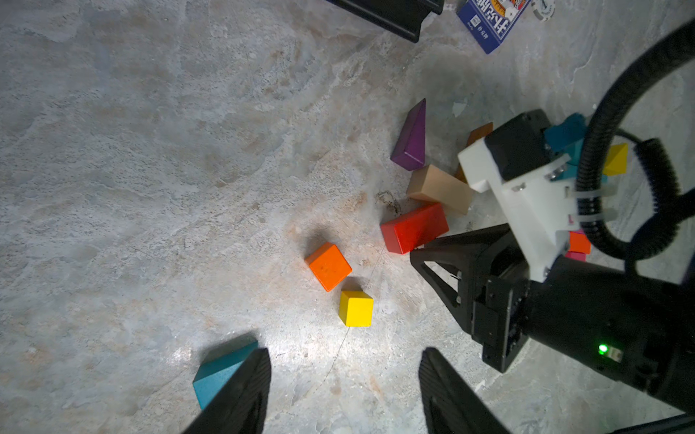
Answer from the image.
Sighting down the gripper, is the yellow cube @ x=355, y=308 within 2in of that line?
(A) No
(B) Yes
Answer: A
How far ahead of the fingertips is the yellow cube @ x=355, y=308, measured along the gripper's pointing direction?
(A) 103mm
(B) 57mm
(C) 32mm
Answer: A
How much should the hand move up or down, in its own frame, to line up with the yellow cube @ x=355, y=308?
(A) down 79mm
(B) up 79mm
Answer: A
